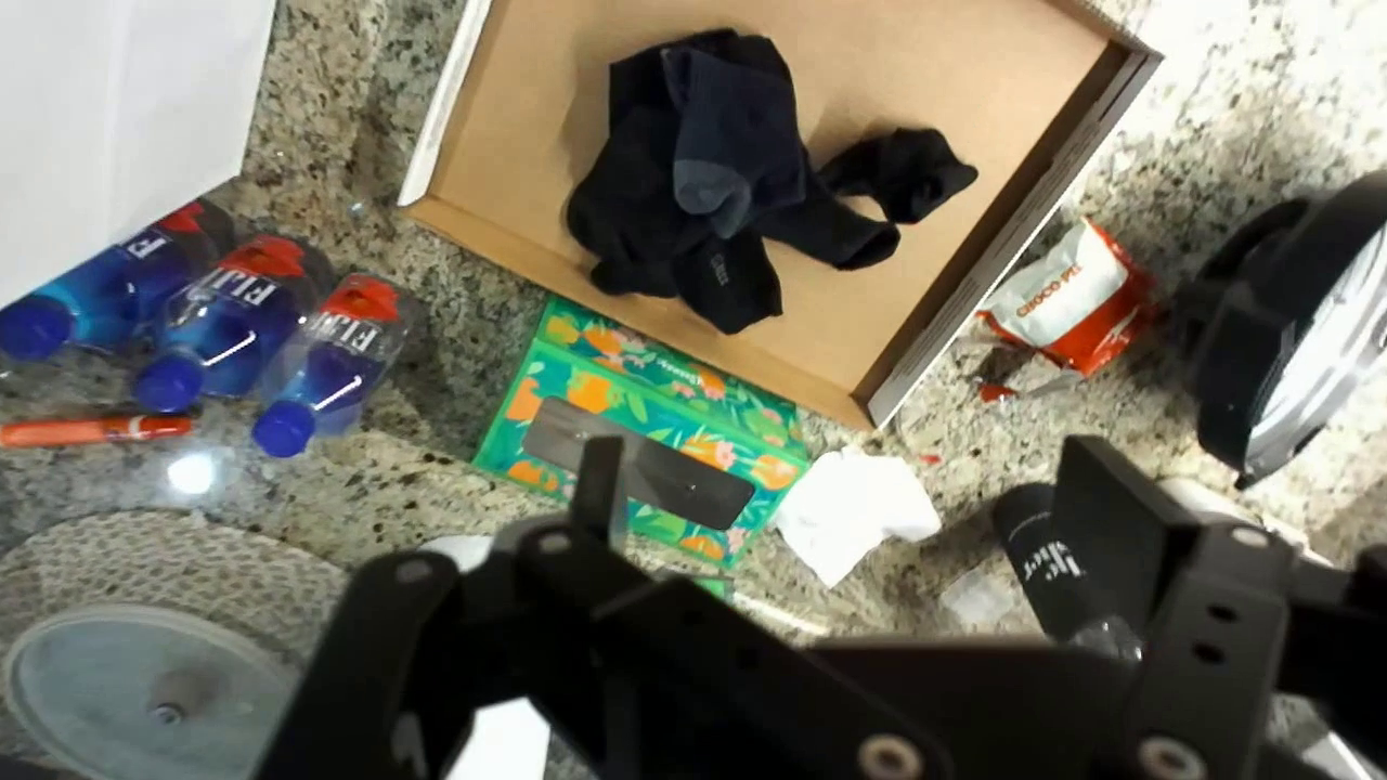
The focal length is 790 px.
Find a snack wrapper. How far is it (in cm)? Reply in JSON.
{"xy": [1072, 297], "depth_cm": 59.8}
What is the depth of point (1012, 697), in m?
0.087
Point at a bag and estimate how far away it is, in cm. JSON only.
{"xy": [119, 118], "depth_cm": 40.4}
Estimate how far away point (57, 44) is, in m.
0.339
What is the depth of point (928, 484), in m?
0.724
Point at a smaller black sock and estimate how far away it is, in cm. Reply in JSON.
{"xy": [909, 180], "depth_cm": 53.8}
